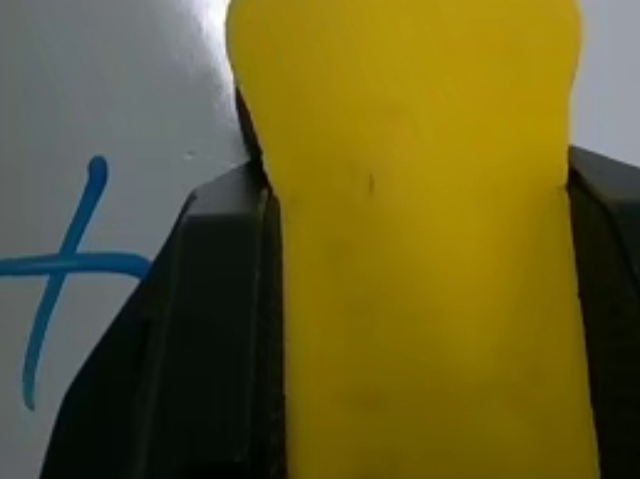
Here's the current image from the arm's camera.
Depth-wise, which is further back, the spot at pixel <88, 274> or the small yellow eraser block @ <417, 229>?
spot at pixel <88, 274>

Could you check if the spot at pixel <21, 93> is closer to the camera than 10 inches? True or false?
True

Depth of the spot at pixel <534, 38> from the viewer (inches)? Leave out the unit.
3.6

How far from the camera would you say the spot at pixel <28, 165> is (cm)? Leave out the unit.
11.6

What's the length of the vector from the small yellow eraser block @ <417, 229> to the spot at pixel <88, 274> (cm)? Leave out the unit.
4.6

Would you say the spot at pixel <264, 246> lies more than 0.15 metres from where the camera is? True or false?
False

